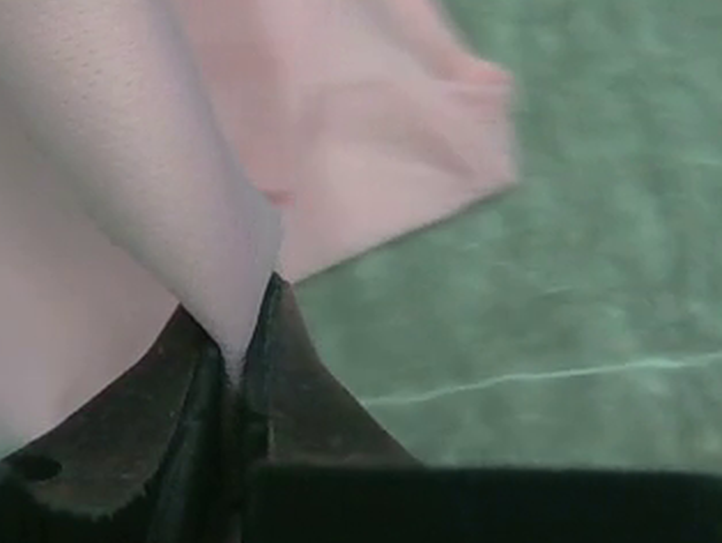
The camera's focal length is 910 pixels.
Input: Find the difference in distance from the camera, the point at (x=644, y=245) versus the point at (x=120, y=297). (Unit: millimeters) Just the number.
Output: 131
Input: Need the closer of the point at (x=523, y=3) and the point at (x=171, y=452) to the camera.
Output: point at (x=171, y=452)
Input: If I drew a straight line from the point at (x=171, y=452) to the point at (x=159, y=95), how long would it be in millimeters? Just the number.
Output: 67
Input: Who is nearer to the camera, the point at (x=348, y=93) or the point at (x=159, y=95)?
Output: point at (x=159, y=95)
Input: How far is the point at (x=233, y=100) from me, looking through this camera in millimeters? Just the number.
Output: 273
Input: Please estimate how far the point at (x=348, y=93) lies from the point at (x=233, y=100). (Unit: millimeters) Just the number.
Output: 40
